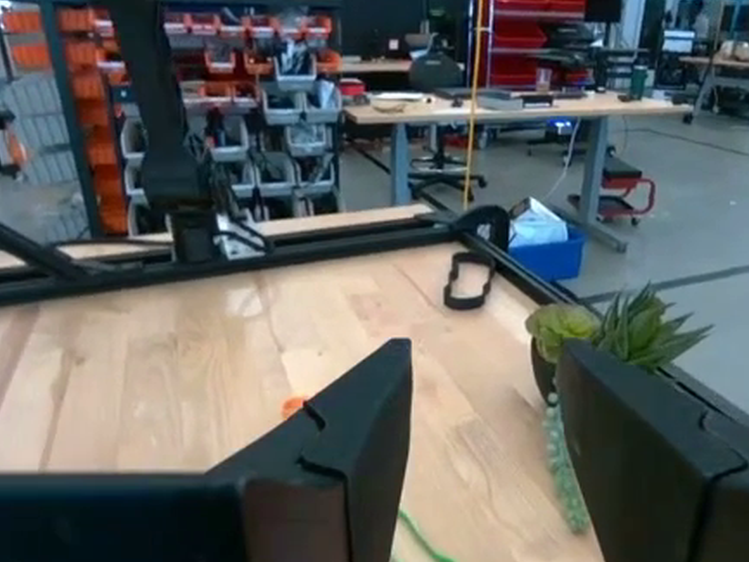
- How far to go forward till I'm level with the plant at (x=616, y=334)? (in inches)
- The plant at (x=616, y=334) is 11.2 in ahead.
- Operator check: the plant at (x=616, y=334) left or right of TCP?
- It's right for the plant at (x=616, y=334).
